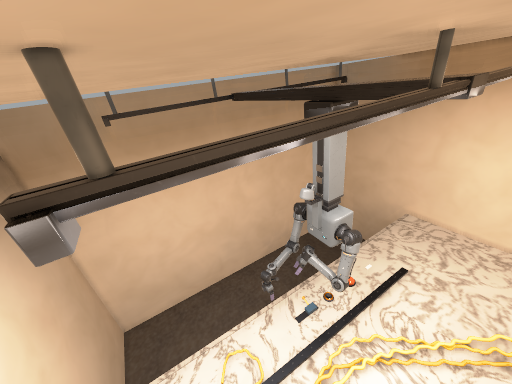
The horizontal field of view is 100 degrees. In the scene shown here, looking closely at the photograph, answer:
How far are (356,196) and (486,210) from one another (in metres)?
1.466

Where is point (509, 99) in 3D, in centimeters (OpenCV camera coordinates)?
(206.6, -75.4, 174.8)

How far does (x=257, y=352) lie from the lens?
5.159 feet

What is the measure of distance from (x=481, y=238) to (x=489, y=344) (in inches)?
47.85

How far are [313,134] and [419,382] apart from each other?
1.793m

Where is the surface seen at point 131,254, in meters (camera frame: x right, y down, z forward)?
(-1.385, 0.695, 2.385)

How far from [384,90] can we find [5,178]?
251.3 cm

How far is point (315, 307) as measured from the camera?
1771 mm

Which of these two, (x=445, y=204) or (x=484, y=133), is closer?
(x=484, y=133)

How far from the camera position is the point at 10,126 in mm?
1599

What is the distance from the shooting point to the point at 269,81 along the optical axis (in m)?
2.535

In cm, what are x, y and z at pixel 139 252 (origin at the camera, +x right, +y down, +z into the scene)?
(-131.7, 68.4, 242.4)

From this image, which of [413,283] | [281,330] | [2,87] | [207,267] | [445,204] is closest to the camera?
[2,87]

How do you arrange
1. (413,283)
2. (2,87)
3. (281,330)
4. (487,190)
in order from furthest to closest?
(487,190) > (413,283) > (281,330) > (2,87)

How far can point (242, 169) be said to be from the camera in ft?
9.021

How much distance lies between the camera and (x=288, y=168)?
3.144 meters

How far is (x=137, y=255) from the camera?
2423mm

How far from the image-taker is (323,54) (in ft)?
2.630

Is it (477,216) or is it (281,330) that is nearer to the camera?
(281,330)

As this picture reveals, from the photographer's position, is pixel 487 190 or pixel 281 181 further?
pixel 281 181

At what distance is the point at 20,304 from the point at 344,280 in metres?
2.001

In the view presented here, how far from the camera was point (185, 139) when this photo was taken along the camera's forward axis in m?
2.269

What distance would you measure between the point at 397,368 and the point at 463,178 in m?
1.915
